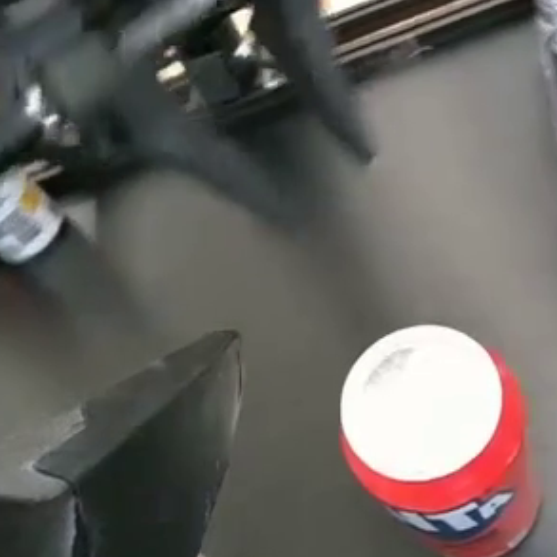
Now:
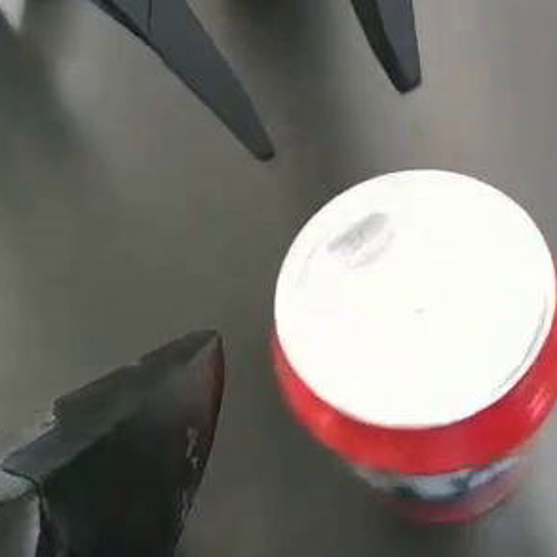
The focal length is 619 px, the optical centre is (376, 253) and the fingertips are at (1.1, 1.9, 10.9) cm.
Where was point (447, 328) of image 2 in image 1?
[446, 415]
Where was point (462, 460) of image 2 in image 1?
[470, 493]
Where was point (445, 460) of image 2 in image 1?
[460, 495]
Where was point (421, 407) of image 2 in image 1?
[437, 464]
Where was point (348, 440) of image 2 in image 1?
[396, 496]
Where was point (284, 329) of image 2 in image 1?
[349, 430]
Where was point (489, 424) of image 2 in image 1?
[482, 466]
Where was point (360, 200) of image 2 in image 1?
[387, 345]
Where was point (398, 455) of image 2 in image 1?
[428, 499]
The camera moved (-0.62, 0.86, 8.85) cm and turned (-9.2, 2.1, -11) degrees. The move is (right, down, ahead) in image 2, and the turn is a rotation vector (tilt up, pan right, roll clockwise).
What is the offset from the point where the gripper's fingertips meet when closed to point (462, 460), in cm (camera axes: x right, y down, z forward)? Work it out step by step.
Match in image 1: (470, 493)
Lens distortion: small
With the camera's turn undone = (470, 493) rotated by (9.2, -2.1, 11) degrees = (407, 395)
Parallax in y = 395 - 460 = -65 px
Pixels from centre = 395 - 253 = 142 px
Depth = (focal length * move down - pixels from centre * move ahead) / parallax = (619 * 0.86 - 142 * 8.85) / (-65) = (532.34 - 1256.7) / (-65) = -724.36 / (-65) = 11.1 cm
Right of the camera = (x - centre x) * depth / focal length = (462 - 376) * 11.1 / 619 = 1.5 cm
Down from the camera = (y - centre y) * depth / focal length = (460 - 253) * 11.1 / 619 = 3.7 cm
From the fingertips = (right, down, depth) - fingertips = (1.5, 3.7, 11.1) - (1.1, 1.9, 10.9) = (0.4, 1.8, 0.2) cm
Would the fingertips close on that exact spot? no
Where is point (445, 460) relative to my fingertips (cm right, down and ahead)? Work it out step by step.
Match in image 1: (460, 495)
Lens distortion: small
With the camera's turn undone = (460, 495) rotated by (9.2, -2.1, 11) degrees = (398, 395)
Parallax in y = 395 - 460 = -65 px
Pixels from centre = 395 - 253 = 142 px
Depth = (focal length * move down - pixels from centre * move ahead) / parallax = (619 * 0.86 - 142 * 8.85) / (-65) = (532.34 - 1256.7) / (-65) = -724.36 / (-65) = 11.1 cm
Right of the camera = (x - centre x) * depth / focal length = (445 - 376) * 11.1 / 619 = 1.2 cm
Down from the camera = (y - centre y) * depth / focal length = (460 - 253) * 11.1 / 619 = 3.7 cm
From the fingertips = (right, down, depth) - fingertips = (1.2, 3.7, 11.1) - (1.1, 1.9, 10.9) = (0.1, 1.8, 0.2) cm
Would the fingertips close on that exact spot? no
